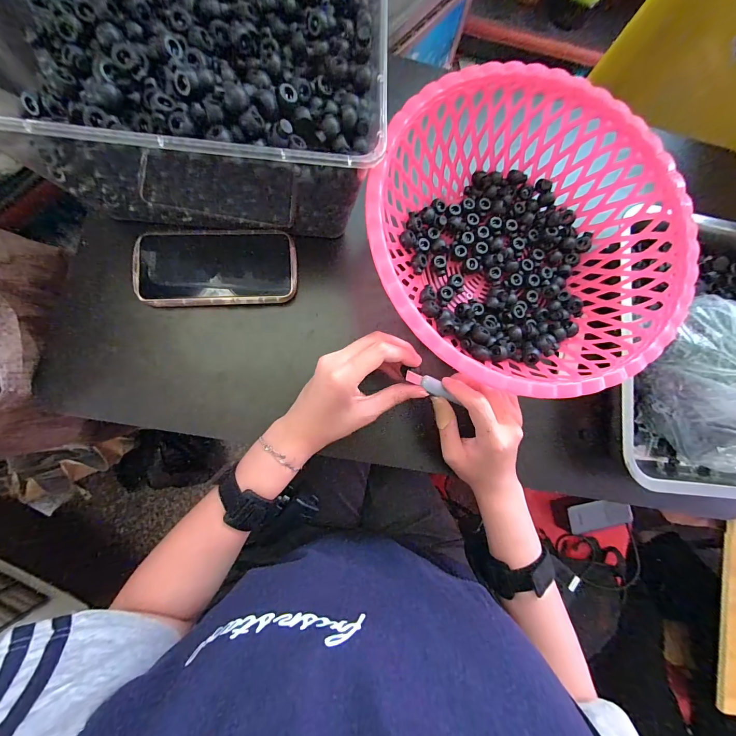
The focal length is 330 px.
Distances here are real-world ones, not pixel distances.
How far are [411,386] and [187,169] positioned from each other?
24.8 cm

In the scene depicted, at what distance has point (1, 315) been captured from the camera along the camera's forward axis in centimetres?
28.9

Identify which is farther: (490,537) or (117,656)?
(490,537)

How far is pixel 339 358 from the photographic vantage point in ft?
0.872

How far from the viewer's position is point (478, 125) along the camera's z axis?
343mm

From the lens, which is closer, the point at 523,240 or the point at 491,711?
the point at 491,711

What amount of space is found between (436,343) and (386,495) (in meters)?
0.320

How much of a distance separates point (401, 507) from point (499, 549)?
18.6 cm

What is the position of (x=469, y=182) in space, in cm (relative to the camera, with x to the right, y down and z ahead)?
(11.7, -21.5, 37.7)

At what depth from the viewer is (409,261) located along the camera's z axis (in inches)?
13.93

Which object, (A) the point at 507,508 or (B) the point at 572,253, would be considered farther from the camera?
(B) the point at 572,253

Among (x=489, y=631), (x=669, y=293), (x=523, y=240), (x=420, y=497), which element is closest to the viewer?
(x=489, y=631)

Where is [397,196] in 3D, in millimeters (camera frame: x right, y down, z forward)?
(30, -174, 329)

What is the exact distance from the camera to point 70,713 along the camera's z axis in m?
0.184

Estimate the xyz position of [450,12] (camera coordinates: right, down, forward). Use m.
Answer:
(0.261, -1.132, 1.036)

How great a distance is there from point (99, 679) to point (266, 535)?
156mm

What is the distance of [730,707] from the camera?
603 mm

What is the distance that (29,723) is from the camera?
0.174 metres

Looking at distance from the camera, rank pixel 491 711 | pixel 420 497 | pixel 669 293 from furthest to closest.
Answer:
1. pixel 420 497
2. pixel 669 293
3. pixel 491 711

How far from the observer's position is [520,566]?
0.312m

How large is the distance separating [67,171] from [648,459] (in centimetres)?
64.4

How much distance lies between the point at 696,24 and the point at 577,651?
3.551ft

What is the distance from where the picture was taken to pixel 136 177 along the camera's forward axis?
0.265 m
